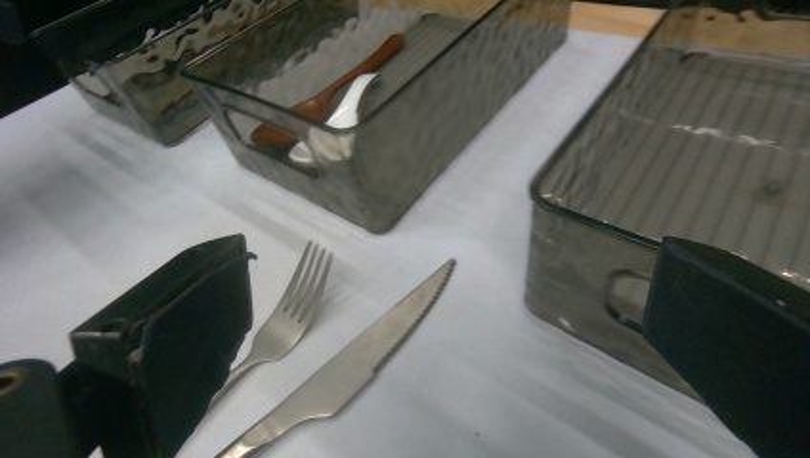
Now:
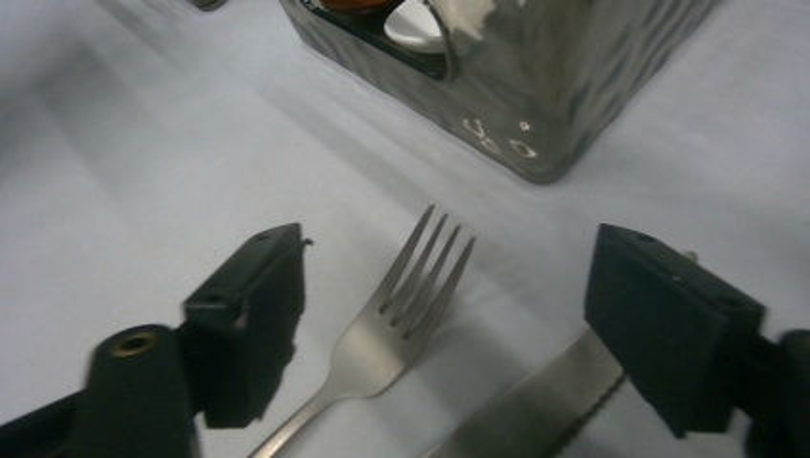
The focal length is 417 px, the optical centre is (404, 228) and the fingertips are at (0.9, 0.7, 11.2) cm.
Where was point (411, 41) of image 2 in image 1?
[303, 160]
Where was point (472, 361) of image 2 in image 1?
[338, 330]
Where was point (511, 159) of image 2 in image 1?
[360, 220]
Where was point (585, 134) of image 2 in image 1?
[398, 204]
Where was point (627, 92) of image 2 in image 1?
[421, 183]
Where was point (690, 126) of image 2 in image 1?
[458, 200]
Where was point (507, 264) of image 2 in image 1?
[360, 278]
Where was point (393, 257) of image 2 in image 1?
[289, 279]
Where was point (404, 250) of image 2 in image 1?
[297, 274]
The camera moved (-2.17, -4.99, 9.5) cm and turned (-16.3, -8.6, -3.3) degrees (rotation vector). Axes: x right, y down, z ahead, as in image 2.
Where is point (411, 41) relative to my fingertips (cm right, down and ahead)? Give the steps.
In image 1: (303, 160)
Lens distortion: small
Corrected for the turn = (303, 160) rotated by (16.3, 8.6, 3.3) degrees = (369, 27)
Disparity in x = 369 − 411 = -42 px
Pixels from centre = 369 − 404 = -35 px
Depth = (focal length × move right − pixels from centre × move ahead) ÷ disparity = (417 × (-2.17) − (-35) × 9.5) ÷ (-42) = (-904.89 − (-332.5)) ÷ (-42) = -572.39 ÷ (-42) = 13.6 cm
Right of the camera = (x − centre x) × depth ÷ focal length = (411 − 404) × 13.6 ÷ 417 = 0.2 cm
Down from the camera = (y − centre y) × depth ÷ focal length = (41 − 228) × 13.6 ÷ 417 = -6.1 cm
Offset = (right, down, depth) − fingertips = (0.2, -6.1, 13.6) − (0.9, 0.7, 11.2) = (-0.7, -6.8, 2.4) cm
Between the fingers? no
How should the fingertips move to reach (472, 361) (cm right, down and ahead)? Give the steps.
In image 1: (338, 330)
Lens distortion: small
Corrected for the turn = (338, 330) rotated by (16.3, 8.6, 3.3) degrees = (400, 207)
Disparity in y = 207 − 361 = -154 px
Pixels from centre = 207 − 228 = -21 px
Depth = (focal length × move down − pixels from centre × move ahead) ÷ disparity = (417 × (-4.99) − (-21) × 9.5) ÷ (-154) = (-2080.83 − (-199.5)) ÷ (-154) = -1881.33 ÷ (-154) = 12.2 cm
Right of the camera = (x − centre x) × depth ÷ focal length = (472 − 404) × 12.2 ÷ 417 = 2.0 cm
Down from the camera = (y − centre y) × depth ÷ focal length = (361 − 228) × 12.2 ÷ 417 = 3.9 cm
Offset = (right, down, depth) − fingertips = (2.0, 3.9, 12.2) − (0.9, 0.7, 11.2) = (1.1, 3.2, 1.0) cm
Between the fingers? no
